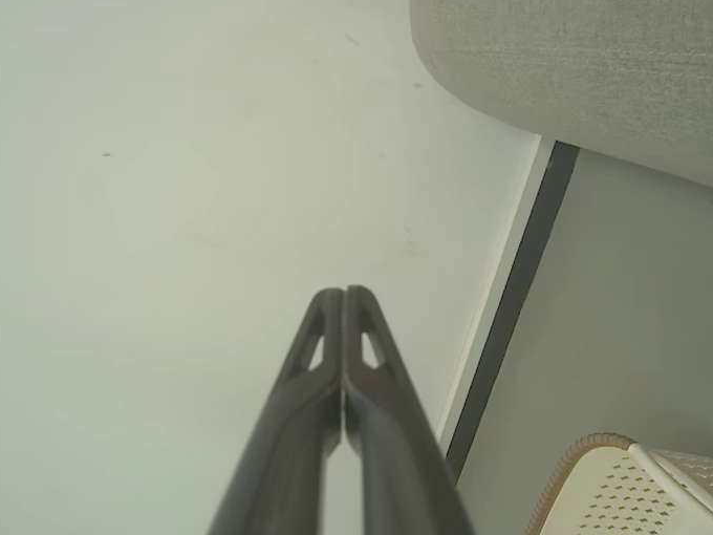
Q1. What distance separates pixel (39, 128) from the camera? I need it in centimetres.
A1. That's 53.6 centimetres.

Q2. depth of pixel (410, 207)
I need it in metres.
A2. Approximately 0.658 metres.

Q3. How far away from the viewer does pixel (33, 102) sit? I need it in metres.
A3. Roughly 0.527 metres from the viewpoint.

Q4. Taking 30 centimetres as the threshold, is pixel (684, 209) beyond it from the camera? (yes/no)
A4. Yes.

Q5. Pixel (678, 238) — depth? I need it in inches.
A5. Its depth is about 20.6 inches.

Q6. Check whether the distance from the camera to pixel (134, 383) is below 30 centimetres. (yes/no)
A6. No.

